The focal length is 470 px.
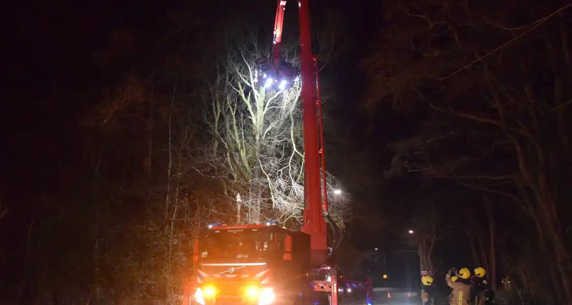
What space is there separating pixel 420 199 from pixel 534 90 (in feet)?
76.9

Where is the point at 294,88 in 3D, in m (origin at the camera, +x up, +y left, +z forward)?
(2.84, -0.38, 20.80)

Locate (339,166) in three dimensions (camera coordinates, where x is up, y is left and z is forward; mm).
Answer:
(-748, -2894, 25174)

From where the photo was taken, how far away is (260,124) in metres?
20.8

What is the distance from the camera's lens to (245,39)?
21.4 metres

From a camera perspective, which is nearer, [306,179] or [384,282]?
[306,179]

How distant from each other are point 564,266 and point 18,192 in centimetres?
1586

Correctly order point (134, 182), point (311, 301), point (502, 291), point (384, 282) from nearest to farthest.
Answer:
point (311, 301)
point (134, 182)
point (502, 291)
point (384, 282)

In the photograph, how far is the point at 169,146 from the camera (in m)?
19.2

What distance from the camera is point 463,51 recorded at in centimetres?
1304

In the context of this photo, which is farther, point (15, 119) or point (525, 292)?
point (525, 292)

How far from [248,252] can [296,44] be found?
12.9 meters

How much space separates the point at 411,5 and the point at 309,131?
178 inches

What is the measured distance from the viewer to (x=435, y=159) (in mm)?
19425

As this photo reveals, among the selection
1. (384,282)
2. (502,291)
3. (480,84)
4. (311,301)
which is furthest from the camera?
(384,282)

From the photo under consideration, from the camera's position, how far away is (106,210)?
1472 cm

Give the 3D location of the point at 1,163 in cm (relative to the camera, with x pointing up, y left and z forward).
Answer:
(-35, 873, 1438)

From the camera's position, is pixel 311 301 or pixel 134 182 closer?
pixel 311 301

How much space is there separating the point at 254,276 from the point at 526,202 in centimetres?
1147

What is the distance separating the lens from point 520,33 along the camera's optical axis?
1186cm

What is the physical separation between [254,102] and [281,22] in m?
5.78

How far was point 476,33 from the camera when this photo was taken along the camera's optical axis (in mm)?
12701

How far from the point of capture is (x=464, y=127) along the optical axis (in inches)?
683
